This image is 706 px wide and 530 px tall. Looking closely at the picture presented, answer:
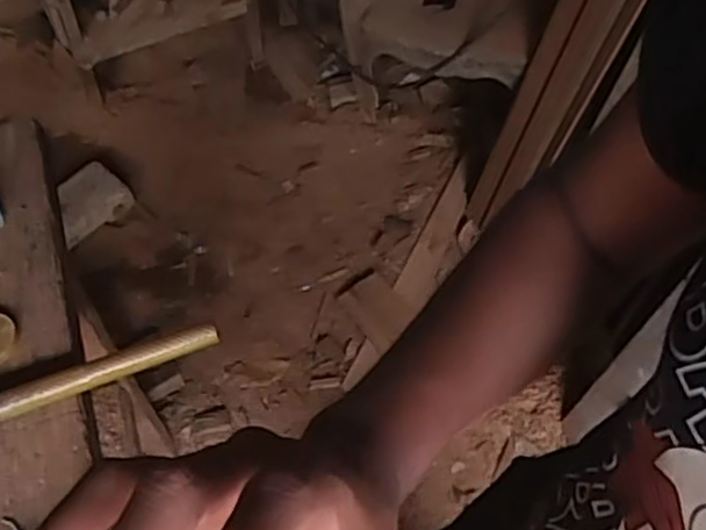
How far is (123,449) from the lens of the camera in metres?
1.03

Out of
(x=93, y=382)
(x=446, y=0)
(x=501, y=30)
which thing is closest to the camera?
(x=93, y=382)

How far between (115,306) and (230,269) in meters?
0.27

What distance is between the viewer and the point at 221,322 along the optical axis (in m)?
1.60

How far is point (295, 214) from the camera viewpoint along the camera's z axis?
1.77 m

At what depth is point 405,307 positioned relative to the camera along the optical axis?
167.1 centimetres

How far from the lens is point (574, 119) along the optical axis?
4.966ft

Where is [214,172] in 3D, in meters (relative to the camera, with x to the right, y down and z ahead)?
(-0.345, -0.229, 1.806)

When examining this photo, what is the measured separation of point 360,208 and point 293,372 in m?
0.45

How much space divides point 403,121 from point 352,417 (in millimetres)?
1609

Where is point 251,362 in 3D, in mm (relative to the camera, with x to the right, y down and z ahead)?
(-217, 207, 1556)

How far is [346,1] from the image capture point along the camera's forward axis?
61.25 inches

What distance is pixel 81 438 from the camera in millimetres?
735

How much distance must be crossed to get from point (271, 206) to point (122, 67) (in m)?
0.52

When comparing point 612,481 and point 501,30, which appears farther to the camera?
point 501,30

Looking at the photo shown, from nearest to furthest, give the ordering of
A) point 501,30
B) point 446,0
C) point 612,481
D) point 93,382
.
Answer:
point 612,481 < point 93,382 < point 501,30 < point 446,0

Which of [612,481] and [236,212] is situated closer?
[612,481]

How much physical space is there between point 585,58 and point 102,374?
112.5 cm

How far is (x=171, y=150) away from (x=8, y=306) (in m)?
1.07

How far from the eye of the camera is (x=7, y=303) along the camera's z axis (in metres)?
0.81

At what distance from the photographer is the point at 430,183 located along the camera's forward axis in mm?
1838

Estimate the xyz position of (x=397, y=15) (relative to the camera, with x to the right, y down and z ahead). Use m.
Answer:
(0.095, -0.535, 1.578)
